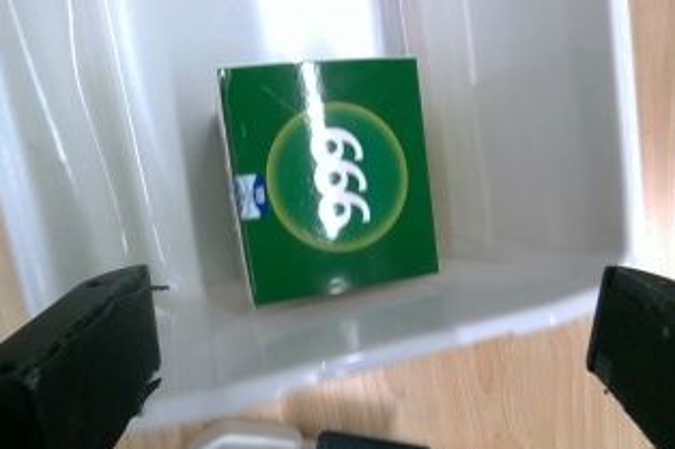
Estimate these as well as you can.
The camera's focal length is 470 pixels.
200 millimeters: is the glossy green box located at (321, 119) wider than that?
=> No
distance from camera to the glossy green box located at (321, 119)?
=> Maybe 16.6 centimeters.
